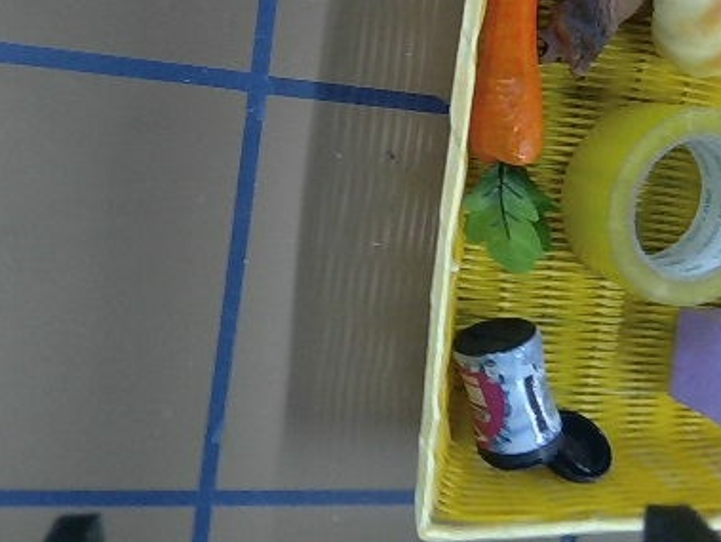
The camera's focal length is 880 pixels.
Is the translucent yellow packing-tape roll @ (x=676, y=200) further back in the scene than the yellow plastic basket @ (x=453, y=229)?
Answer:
yep
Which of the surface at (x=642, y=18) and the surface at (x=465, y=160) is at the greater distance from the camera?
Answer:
surface at (x=642, y=18)
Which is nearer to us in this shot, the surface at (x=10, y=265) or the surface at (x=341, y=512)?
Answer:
surface at (x=10, y=265)
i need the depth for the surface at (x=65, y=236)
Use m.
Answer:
0.457
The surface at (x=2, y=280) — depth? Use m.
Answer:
0.454
